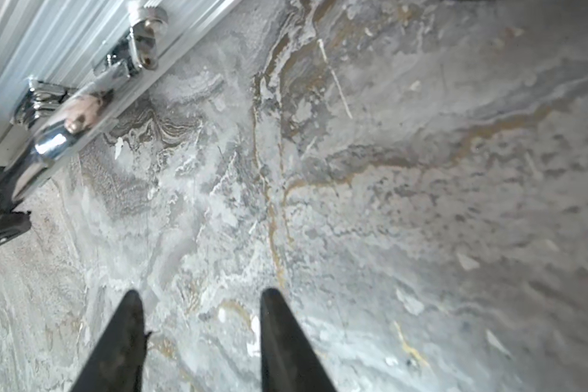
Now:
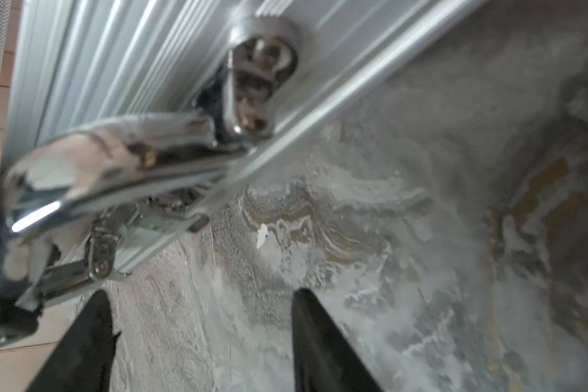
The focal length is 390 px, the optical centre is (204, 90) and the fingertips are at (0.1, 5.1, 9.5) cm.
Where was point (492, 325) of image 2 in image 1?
[255, 152]
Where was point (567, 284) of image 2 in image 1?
[288, 111]
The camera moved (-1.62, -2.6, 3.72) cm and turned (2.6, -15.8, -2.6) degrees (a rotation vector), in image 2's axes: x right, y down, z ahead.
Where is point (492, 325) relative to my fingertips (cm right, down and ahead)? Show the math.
Same point in image 1: (255, 152)
Lens distortion: small
Without the rotation = (255, 152) rotated by (-2.6, 15.8, 2.6) degrees = (369, 181)
Parallax in y = 181 - 325 = -144 px
Pixels from centre = 181 - 90 = 91 px
Depth = (focal length * move down - pixels from centre * move ahead) / parallax = (390 * (-2.6) - 91 * 3.72) / (-144) = (-1014 - 338.52) / (-144) = -1352.52 / (-144) = 9.4 cm
Right of the camera ~ 7.0 cm
Down from the camera ~ 5.3 cm
Offset = (right, down, depth) - fingertips = (7.0, 5.3, 9.4) - (0.1, 5.1, 9.5) = (6.9, 0.2, -0.1) cm
If I closed now, would that point be between the fingertips? no
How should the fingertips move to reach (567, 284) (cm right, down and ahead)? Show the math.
Same point in image 1: (288, 111)
Lens distortion: small
Without the rotation = (288, 111) rotated by (-2.6, 15.8, 2.6) degrees = (410, 139)
Parallax in x = 410 - 567 = -157 px
Pixels from centre = 410 - 204 = 206 px
Depth = (focal length * move right - pixels from centre * move ahead) / parallax = (390 * (-1.62) - 206 * 3.72) / (-157) = (-631.8 - 766.32) / (-157) = -1398.12 / (-157) = 8.9 cm
Right of the camera ~ 8.3 cm
Down from the camera ~ 4.2 cm
Offset = (right, down, depth) - fingertips = (8.3, 4.2, 8.9) - (0.1, 5.1, 9.5) = (8.2, -0.9, -0.6) cm
If I closed now, would that point be between the fingertips? no
